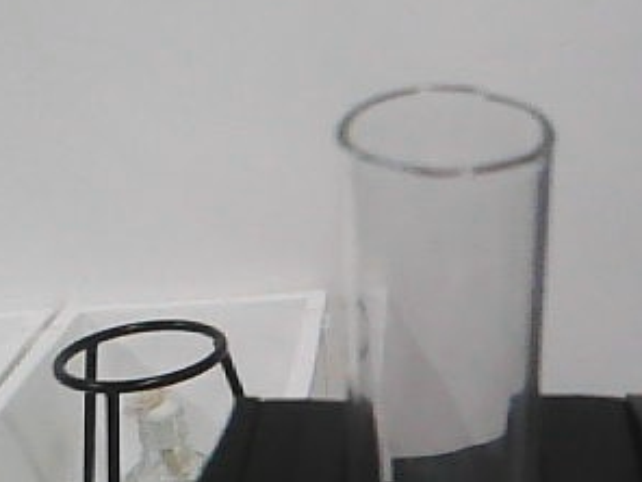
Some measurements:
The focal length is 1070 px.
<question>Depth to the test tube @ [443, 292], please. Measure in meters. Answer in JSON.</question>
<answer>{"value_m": 0.103}</answer>
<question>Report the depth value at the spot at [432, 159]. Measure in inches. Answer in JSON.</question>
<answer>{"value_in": 4.1}</answer>
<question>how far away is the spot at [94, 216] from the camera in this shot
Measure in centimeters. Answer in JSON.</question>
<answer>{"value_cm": 65.0}</answer>
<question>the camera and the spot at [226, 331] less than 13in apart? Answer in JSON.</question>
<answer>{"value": false}</answer>
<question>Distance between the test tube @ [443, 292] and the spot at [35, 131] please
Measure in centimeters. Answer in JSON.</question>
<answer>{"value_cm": 56.6}</answer>
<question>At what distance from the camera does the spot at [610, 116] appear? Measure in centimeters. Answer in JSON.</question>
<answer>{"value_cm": 61.4}</answer>
